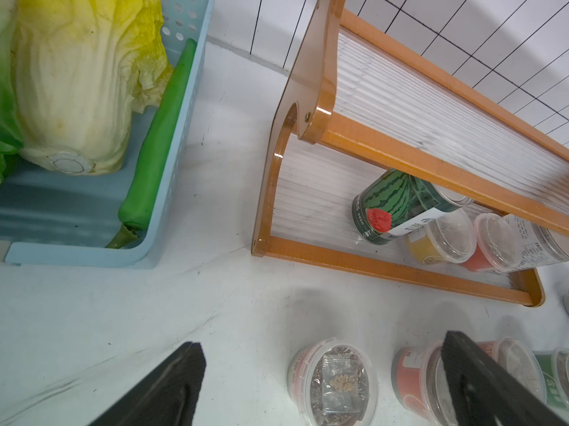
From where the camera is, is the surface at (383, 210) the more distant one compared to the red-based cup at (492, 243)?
No.
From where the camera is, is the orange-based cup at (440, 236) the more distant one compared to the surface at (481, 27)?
No.
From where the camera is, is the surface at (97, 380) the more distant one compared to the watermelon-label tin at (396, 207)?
No.
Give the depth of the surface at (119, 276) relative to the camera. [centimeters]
~22.0 centimeters.
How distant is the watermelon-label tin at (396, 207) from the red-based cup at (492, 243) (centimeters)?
~18.0 centimeters.
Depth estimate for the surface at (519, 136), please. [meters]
~0.269 meters.
